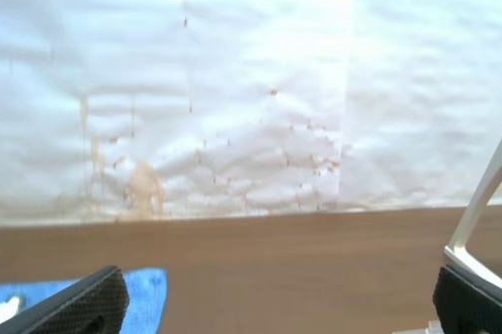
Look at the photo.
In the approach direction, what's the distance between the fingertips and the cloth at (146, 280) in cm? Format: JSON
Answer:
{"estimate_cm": 24.5}
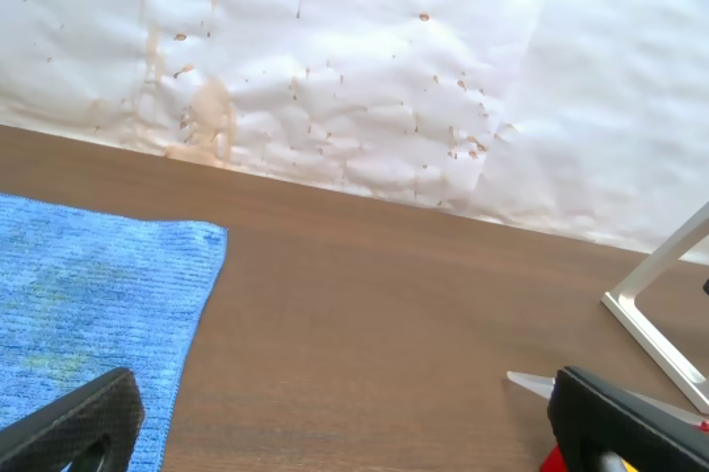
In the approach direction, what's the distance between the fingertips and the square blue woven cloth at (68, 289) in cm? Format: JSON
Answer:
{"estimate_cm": 19.9}
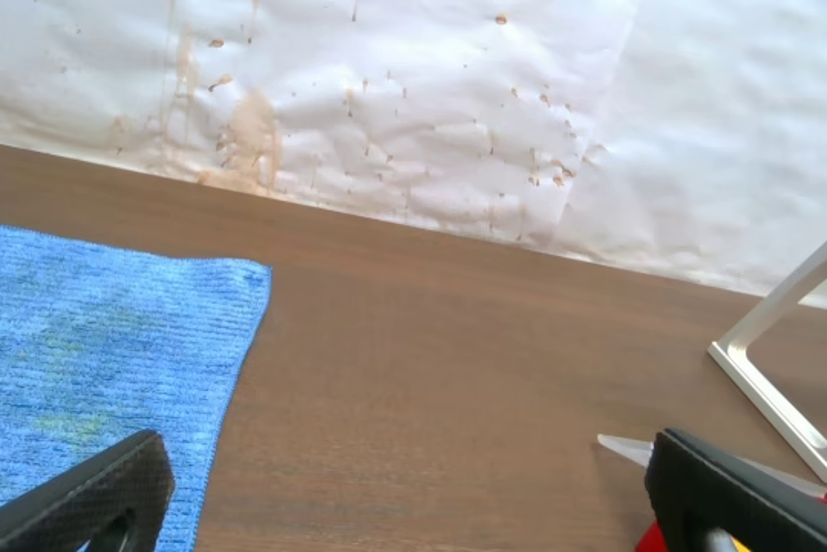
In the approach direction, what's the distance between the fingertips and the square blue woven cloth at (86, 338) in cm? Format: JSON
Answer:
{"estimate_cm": 19.9}
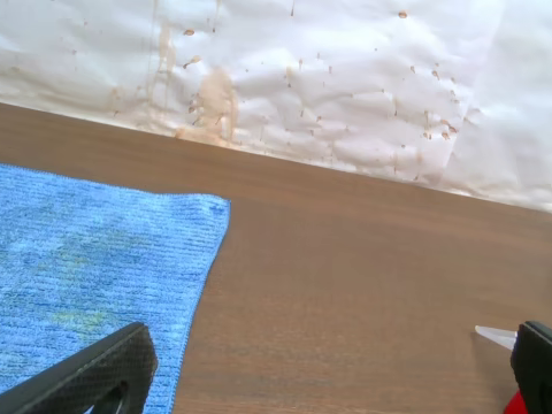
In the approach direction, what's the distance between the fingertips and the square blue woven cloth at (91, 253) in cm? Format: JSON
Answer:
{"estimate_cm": 19.9}
